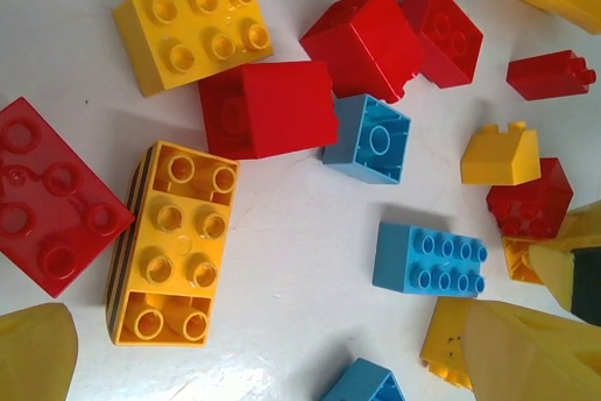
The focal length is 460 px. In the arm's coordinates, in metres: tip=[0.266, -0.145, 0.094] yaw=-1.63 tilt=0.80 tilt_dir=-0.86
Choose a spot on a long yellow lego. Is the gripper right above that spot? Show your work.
Long yellow lego: at (162, 279)
Going straight down, the gripper lands at: (155, 282)
Error right in the picture ≈ 0.002 m
Error up in the picture ≈ 0.001 m
Picture right, in the arm's axes = (cos(yaw), sin(yaw)) = (cos(-1.63), sin(-1.63)) = (-0.059, -0.998)
Picture up, in the arm's axes = (-sin(yaw), cos(yaw)) = (0.998, -0.059)
Move = error right × picture right + error up × picture up = 0.002 × (-0.059, -0.998) + 0.001 × (0.998, -0.059) = (0.001, -0.002) m
Target = tip + move = (0.266, -0.145) + (0.001, -0.002) = (0.267, -0.147) m
Length of the move = √(0.001² + (-0.002)²) = 0.002 m
Lined up (within 0.02 m)? 0.002 < 0.02, so yes
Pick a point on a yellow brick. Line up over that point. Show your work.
Yellow brick: at (193, 30)
Going straight down, the gripper lands at: (155, 282)
Error right in the picture ≈ 0.013 m
Error up in the picture ≈ 0.082 m
Picture right, in the arm's axes = (cos(yaw), sin(yaw)) = (cos(-1.63), sin(-1.63)) = (-0.059, -0.998)
Picture up, in the arm's axes = (-sin(yaw), cos(yaw)) = (0.998, -0.059)
Move = error right × picture right + error up × picture up = 0.013 × (-0.059, -0.998) + 0.082 × (0.998, -0.059) = (0.081, -0.018) m
Target = tip + move = (0.266, -0.145) + (0.081, -0.018) = (0.347, -0.163) m
Length of the move = √(0.081² + (-0.018)²) = 0.083 m
Lined up already (within 0.02 m)? 0.083 ≥ 0.02, so no
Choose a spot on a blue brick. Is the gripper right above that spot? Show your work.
Blue brick: at (418, 260)
Going straight down, the gripper lands at: (155, 282)
Error right in the picture ≈ 0.133 m
Error up in the picture ≈ -0.006 m (measured in the arm's xy plane; from this camera angle, the point appears above the landing spot)
Picture right, in the arm's axes = (cos(yaw), sin(yaw)) = (cos(-1.63), sin(-1.63)) = (-0.059, -0.998)
Picture up, in the arm's axes = (-sin(yaw), cos(yaw)) = (0.998, -0.059)
Move = error right × picture right + error up × picture up = 0.133 × (-0.059, -0.998) + (-0.006) × (0.998, -0.059) = (-0.014, -0.132) m
Target = tip + move = (0.266, -0.145) + (-0.014, -0.132) = (0.252, -0.277) m
Length of the move = √((-0.014)² + (-0.132)²) = 0.133 m
Lined up (within 0.02 m)? 0.133 ≥ 0.02, so no
